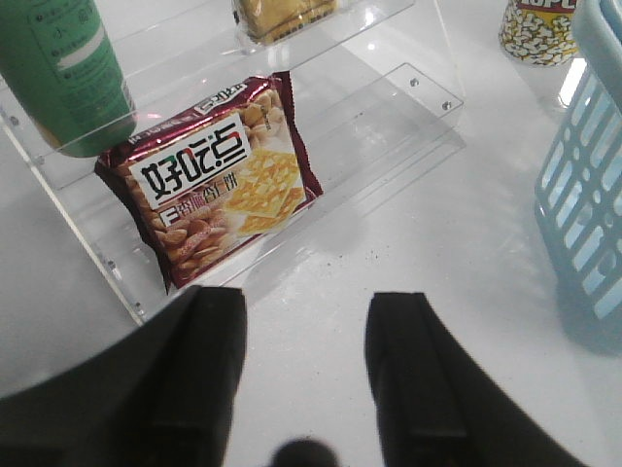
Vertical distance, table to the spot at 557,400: 0.0 centimeters.
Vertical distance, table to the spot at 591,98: 13.2 centimeters.
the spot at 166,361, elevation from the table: 26.7 centimeters.
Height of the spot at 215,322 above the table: 25.6 centimeters.
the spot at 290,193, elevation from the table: 4.3 centimeters.
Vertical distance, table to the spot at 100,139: 12.1 centimeters.
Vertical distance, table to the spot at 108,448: 28.0 centimeters.
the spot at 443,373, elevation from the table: 26.6 centimeters.
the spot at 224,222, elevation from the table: 5.5 centimeters.
